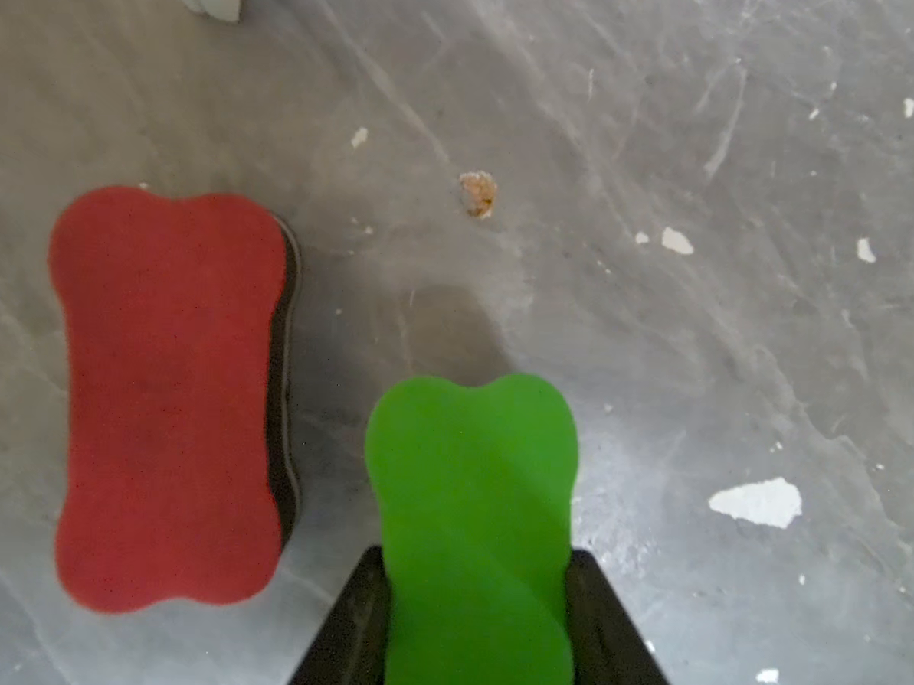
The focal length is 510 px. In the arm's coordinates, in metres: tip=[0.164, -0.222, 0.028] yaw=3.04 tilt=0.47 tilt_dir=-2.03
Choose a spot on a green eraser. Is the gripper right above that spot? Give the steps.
Green eraser: at (473, 478)
Going straight down, the gripper lands at: (468, 576)
Gap right in the picture ≈ -0.001 m
Gap up in the picture ≈ 0.021 m
Picture right, in the arm's axes = (cos(yaw), sin(yaw)) = (cos(3.04), sin(3.04)) = (-0.995, 0.101)
Picture up, in the arm's axes = (-sin(yaw), cos(yaw)) = (-0.101, -0.995)
Move = gap right × picture right + gap up × picture up = -0.001 × (-0.995, 0.101) + 0.021 × (-0.101, -0.995) = (-0.001, -0.021) m
Target = tip + move = (0.164, -0.222) + (-0.001, -0.021) = (0.163, -0.243) m
Distance to move = √((-0.001)² + (-0.021)²) = 0.021 m
Lined up (within 0.02 m)? 0.021 ≥ 0.02, so no
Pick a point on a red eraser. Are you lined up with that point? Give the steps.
Red eraser: at (171, 399)
Going straight down, the gripper lands at: (468, 576)
Gap right in the picture ≈ -0.054 m
Gap up in the picture ≈ 0.032 m
Picture right, in the arm's axes = (cos(yaw), sin(yaw)) = (cos(3.04), sin(3.04)) = (-0.995, 0.101)
Picture up, in the arm's axes = (-sin(yaw), cos(yaw)) = (-0.101, -0.995)
Move = gap right × picture right + gap up × picture up = -0.054 × (-0.995, 0.101) + 0.032 × (-0.101, -0.995) = (0.050, -0.037) m
Target = tip + move = (0.164, -0.222) + (0.050, -0.037) = (0.214, -0.259) m
Distance to move = √(0.050² + (-0.037)²) = 0.062 m
Lined up (within 0.02 m)? 0.062 ≥ 0.02, so no
